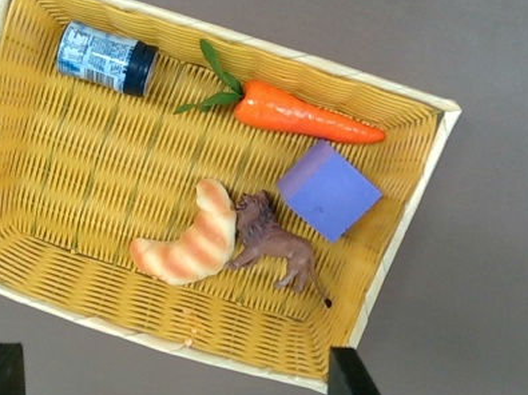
Question: I'd like to know the vertical offset, gripper frame, from my fingers' line to the yellow basket at pixel x=76, y=168. Measure in millimetres.
Answer: A correction of 21 millimetres up.

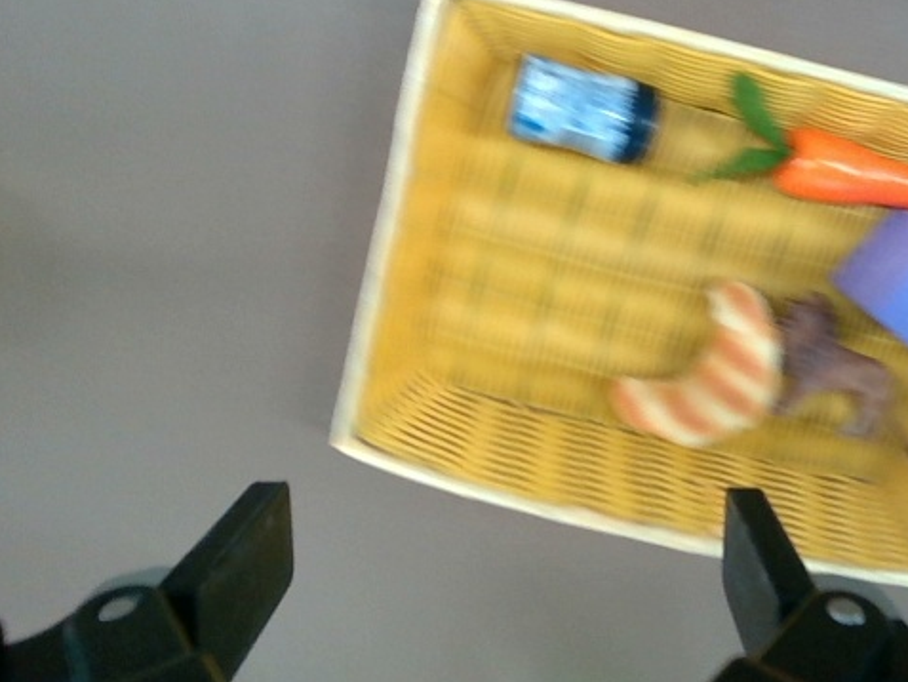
Question: I'd like to know the vertical offset, gripper frame, from my fingers' line to the toy carrot at pixel x=823, y=166. Measure in millimetres.
Answer: A correction of 69 millimetres up.

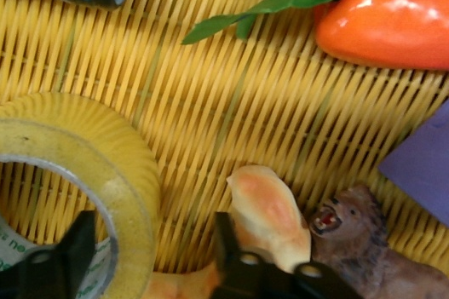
Question: I'd like to know the vertical offset, gripper frame, from my fingers' line to the tape at pixel x=67, y=135. Measure in millimetres.
Answer: A correction of 53 millimetres up.

